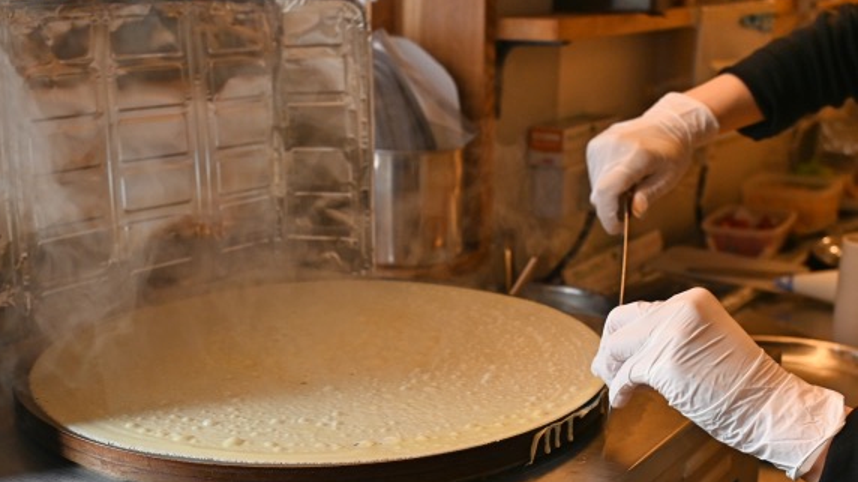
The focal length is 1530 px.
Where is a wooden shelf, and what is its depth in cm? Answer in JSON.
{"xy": [611, 23], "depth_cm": 161.7}
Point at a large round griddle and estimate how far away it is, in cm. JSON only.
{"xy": [323, 383], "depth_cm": 110.8}
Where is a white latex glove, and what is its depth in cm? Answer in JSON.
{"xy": [719, 379], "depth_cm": 105.0}
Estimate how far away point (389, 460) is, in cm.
98.1
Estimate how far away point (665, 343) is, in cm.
105.3
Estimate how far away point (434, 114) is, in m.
1.523
